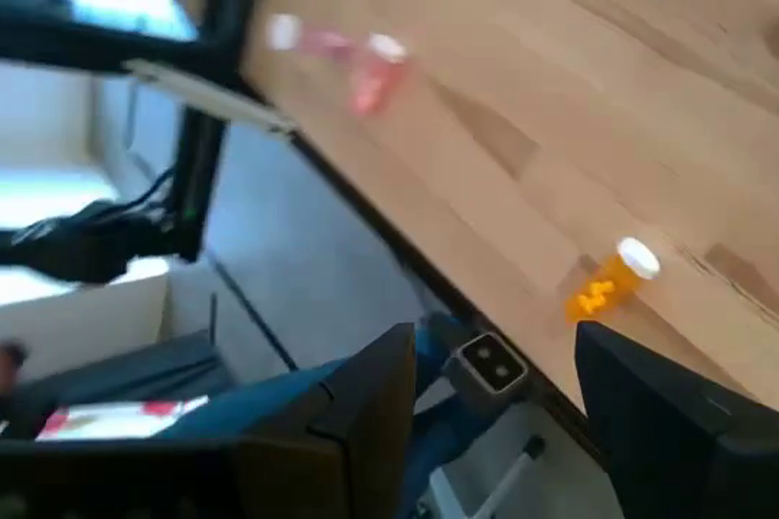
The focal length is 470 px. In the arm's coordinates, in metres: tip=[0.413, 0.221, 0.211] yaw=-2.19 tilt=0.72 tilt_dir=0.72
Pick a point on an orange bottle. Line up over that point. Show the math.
Orange bottle: at (618, 281)
Spot straight below the gripper: (715, 235)
Offset right in the picture ≈ -0.049 m
Offset up in the picture ≈ -0.033 m
Picture right, in the arm's axes = (cos(yaw), sin(yaw)) = (cos(-2.19), sin(-2.19)) = (-0.580, -0.814)
Picture up, in the arm's axes = (-sin(yaw), cos(yaw)) = (0.814, -0.580)
Move = offset right * picture right + offset up * picture up = -0.049 * (-0.580, -0.814) + (-0.033) * (0.814, -0.580) = (0.002, 0.059) m
Goal = tip + move = (0.413, 0.221) + (0.002, 0.059) = (0.415, 0.280) m
Length of the move = sqrt(0.002^2 + 0.059^2) = 0.059 m
Already lined up (within 0.02 m)? 0.059 >= 0.02, so no
